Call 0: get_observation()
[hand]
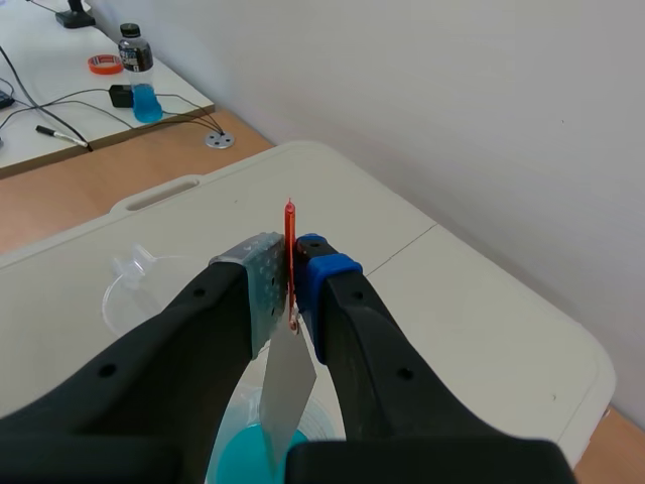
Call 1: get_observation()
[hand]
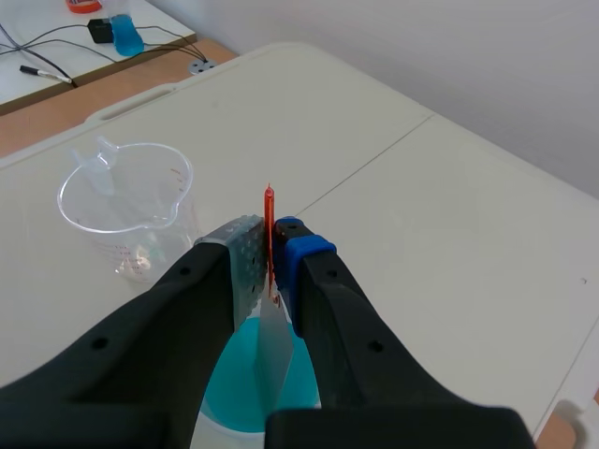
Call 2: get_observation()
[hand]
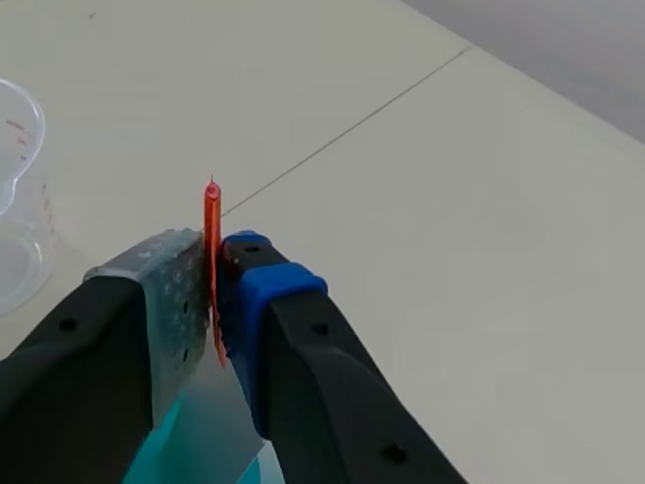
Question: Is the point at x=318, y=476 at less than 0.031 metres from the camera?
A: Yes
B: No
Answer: B

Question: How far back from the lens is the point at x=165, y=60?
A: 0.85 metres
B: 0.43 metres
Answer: B

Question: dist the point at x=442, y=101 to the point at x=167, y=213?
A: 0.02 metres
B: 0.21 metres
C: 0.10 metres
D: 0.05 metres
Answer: B

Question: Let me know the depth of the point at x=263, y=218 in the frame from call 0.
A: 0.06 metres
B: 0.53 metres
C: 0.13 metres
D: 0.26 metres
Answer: B

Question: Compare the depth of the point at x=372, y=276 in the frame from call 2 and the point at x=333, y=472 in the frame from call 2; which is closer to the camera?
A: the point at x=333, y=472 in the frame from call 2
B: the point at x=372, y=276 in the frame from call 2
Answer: A

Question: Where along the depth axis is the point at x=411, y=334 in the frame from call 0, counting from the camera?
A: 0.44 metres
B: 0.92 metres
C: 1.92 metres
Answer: A

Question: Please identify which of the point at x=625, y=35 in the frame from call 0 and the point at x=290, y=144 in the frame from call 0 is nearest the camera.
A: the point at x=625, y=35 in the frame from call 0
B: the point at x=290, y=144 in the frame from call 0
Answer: A

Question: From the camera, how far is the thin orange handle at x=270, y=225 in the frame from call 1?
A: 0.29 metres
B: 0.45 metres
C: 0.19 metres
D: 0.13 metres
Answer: D

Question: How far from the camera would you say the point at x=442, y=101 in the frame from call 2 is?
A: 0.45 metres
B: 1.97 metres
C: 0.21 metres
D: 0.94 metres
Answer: A

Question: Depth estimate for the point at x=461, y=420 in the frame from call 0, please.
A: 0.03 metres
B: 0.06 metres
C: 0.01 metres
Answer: B

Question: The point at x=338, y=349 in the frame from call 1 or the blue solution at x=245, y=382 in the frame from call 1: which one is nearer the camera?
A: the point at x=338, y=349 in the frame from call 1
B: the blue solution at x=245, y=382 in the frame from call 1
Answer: A

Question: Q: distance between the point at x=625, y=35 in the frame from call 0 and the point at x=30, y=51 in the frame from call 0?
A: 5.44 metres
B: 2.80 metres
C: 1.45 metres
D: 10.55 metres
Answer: C

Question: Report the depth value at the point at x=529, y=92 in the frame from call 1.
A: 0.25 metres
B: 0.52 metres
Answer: B

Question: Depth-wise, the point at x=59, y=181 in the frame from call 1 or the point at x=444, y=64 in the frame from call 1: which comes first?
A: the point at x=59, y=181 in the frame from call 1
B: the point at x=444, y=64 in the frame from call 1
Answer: A

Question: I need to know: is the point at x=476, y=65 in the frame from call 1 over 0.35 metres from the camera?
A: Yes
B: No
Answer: A

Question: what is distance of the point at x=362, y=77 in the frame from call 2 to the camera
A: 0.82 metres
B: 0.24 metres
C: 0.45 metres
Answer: C

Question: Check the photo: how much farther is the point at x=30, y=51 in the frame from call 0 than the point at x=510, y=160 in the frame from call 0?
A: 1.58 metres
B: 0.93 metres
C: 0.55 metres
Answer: C

